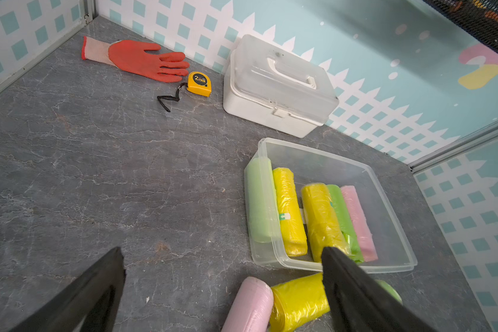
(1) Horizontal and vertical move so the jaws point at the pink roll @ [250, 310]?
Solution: Right by 3.8 centimeters / down by 19.9 centimeters
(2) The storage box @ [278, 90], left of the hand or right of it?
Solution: Right
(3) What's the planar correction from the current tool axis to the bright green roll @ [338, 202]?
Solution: Right by 24.6 centimeters / down by 19.6 centimeters
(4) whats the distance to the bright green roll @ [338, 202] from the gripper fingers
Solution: 41.0 centimeters
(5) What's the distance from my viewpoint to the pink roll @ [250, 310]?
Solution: 25.4 centimeters
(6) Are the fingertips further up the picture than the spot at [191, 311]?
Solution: Yes
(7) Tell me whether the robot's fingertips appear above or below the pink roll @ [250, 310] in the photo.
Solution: Above
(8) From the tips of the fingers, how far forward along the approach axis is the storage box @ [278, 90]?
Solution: 38.2 centimeters
